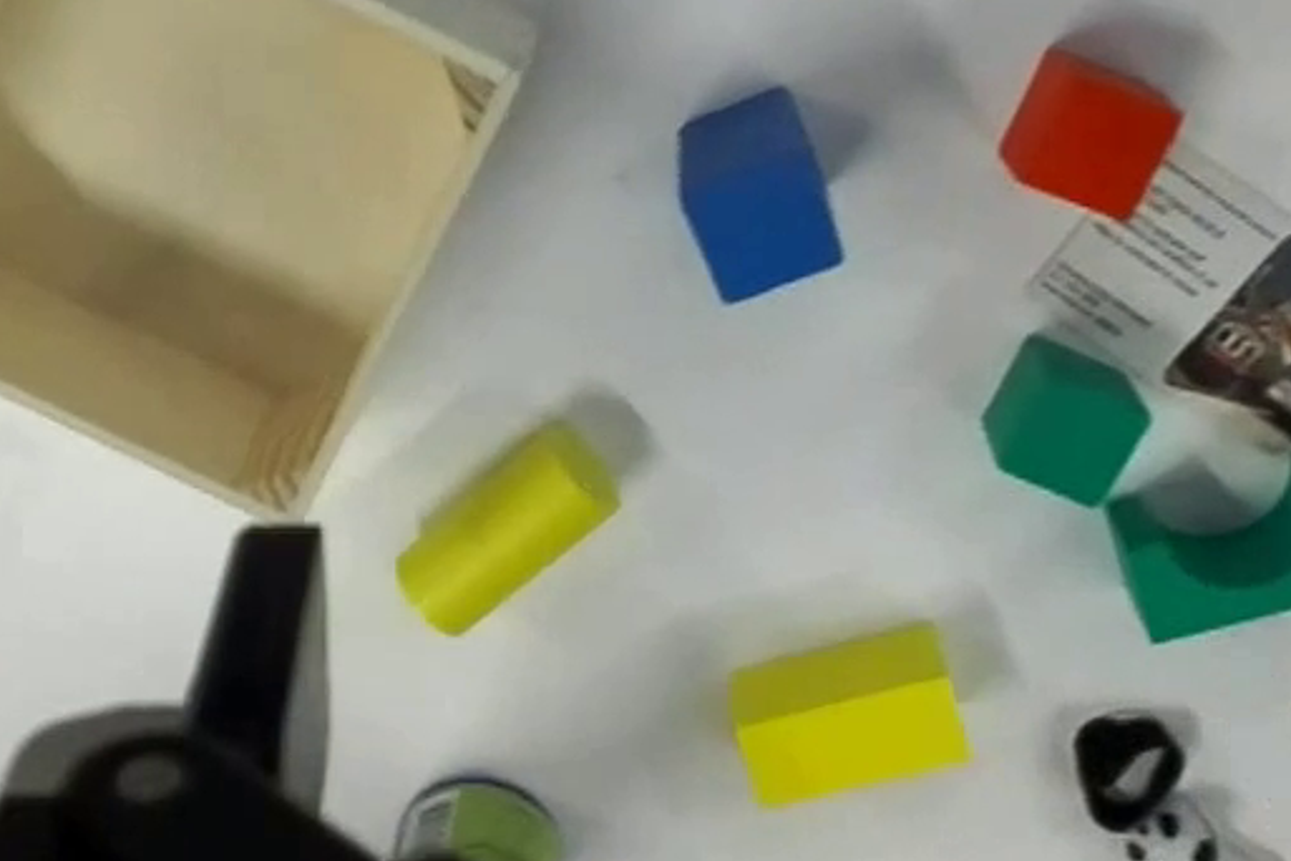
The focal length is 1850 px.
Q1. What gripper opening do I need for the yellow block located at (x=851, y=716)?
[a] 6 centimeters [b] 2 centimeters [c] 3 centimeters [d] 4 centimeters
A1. [d] 4 centimeters

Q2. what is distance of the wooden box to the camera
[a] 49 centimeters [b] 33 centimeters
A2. [a] 49 centimeters

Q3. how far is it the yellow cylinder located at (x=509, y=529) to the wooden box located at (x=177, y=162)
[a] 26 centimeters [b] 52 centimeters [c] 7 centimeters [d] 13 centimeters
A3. [d] 13 centimeters

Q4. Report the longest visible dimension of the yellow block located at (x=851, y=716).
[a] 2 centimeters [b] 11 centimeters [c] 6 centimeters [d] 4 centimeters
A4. [c] 6 centimeters

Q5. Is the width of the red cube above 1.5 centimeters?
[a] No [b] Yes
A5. [b] Yes

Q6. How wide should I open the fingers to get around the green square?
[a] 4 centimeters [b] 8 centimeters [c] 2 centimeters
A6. [a] 4 centimeters

